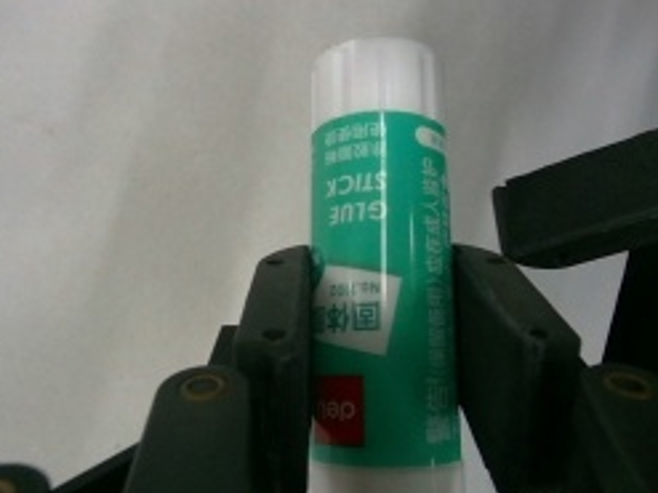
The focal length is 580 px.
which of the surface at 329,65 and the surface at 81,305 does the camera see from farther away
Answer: surface at 81,305
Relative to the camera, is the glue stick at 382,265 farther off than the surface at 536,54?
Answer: No
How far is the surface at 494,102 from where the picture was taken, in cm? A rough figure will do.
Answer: 19
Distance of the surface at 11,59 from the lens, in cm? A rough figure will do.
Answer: 16
